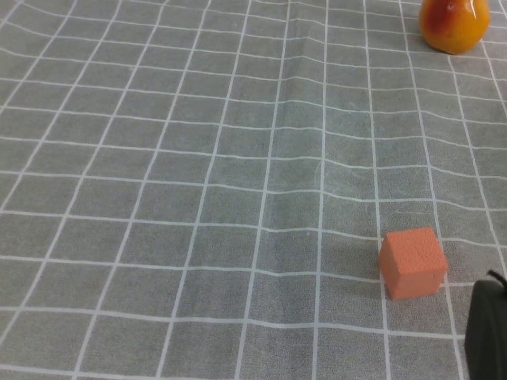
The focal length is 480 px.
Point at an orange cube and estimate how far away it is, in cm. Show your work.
Pixel: (413, 263)
Opposite edges: (408, 230), (417, 296)
Size in pixels = √((417 - 408)² + (296 - 230)²) = 67 px
Physical size ≈ 4.8 cm
Distance from the camera = focal length · physical size / size in pixels = 480 · 4.8 / 67 = 34.4 cm
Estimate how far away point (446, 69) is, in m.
0.538
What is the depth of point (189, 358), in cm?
30.0
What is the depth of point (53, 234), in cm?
35.1
